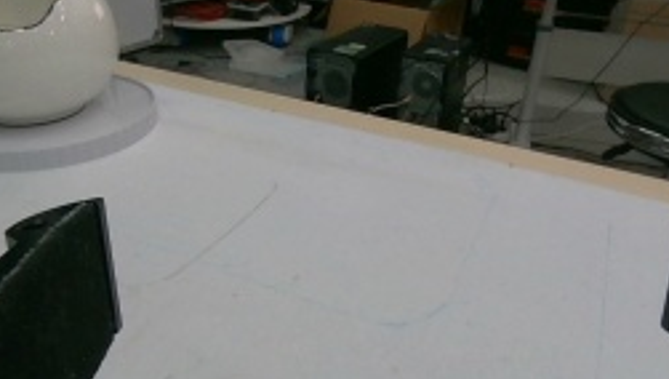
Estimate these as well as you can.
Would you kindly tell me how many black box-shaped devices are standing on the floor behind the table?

There are two of them.

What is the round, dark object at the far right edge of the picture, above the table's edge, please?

The seat of a stool

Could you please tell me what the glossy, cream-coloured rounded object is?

It looks like a rounded ceramic container, such as a bowl or pot, with an opening in it.

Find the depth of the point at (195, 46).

282.5 cm.

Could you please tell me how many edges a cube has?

A cube has twelve edges.

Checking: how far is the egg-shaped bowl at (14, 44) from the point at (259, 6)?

263.7 cm.

